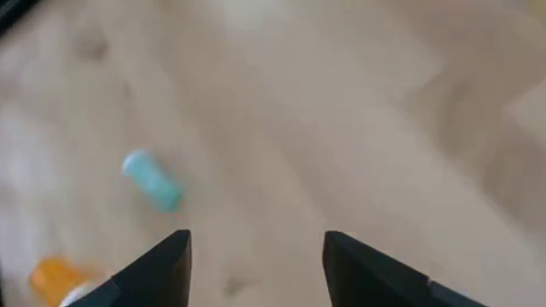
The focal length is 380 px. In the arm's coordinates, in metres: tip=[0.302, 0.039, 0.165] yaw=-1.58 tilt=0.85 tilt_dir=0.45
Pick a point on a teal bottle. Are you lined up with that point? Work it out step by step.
Teal bottle: pixel (152, 181)
Spot straight below the gripper: (360, 295)
Error right in the image ≈ -0.167 m
Error up in the image ≈ 0.106 m
Image right, in the arm's axes = (cos(yaw), sin(yaw)) = (cos(-1.58), sin(-1.58)) = (-0.009, -1.000)
Image up, in the arm's axes = (-sin(yaw), cos(yaw)) = (1.000, -0.009)
Move = error right × image right + error up × image up = -0.167 × (-0.009, -1.000) + 0.106 × (1.000, -0.009) = (0.108, 0.166) m
Target = tip + move = (0.302, 0.039) + (0.108, 0.166) = (0.410, 0.205) m
Distance to move = √(0.108² + 0.166²) = 0.198 m
Lined up (within 0.02 m)? 0.198 ≥ 0.02, so no
